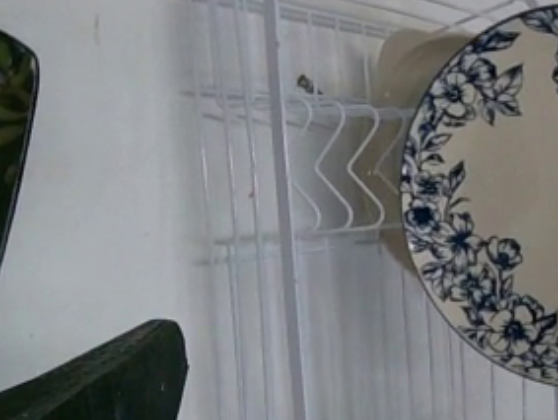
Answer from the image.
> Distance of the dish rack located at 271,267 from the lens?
56.3cm
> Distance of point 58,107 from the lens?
46.0cm
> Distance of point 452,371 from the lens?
71.0cm
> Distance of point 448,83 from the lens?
45.0cm
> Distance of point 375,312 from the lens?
63.8cm
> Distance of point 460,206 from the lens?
45.7cm
